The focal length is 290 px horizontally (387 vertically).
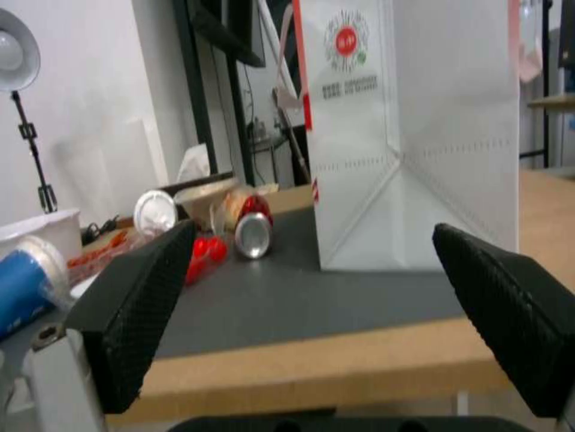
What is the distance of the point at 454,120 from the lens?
0.822ft

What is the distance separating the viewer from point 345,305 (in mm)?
262

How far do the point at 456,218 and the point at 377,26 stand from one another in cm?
15.0

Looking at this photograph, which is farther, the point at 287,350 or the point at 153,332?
the point at 287,350

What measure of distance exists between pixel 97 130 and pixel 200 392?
865 mm

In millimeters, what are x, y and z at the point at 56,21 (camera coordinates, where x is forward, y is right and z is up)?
(803, -646, 410)

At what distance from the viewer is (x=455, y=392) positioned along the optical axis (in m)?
0.181

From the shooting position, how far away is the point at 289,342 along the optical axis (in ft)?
0.776

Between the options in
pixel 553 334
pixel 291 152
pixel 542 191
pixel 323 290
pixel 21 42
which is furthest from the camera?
pixel 291 152

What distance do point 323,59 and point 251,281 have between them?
204 mm

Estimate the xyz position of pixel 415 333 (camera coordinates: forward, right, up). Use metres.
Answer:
(0.209, 0.092, -0.063)

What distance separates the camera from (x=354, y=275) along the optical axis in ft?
0.994

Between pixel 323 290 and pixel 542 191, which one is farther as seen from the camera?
pixel 542 191

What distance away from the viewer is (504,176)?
0.241 meters

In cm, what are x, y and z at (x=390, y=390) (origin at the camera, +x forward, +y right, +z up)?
(18.9, 6.7, -8.5)

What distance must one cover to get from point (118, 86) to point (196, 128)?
0.763 ft

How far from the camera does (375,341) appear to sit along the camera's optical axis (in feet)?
0.700

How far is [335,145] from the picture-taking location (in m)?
0.301

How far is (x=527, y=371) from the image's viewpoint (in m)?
0.077

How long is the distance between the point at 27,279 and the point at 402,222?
0.476 m

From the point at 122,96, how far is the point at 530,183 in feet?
3.100

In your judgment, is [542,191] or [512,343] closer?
[512,343]

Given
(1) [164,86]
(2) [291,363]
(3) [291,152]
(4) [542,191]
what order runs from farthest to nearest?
1. (3) [291,152]
2. (1) [164,86]
3. (4) [542,191]
4. (2) [291,363]
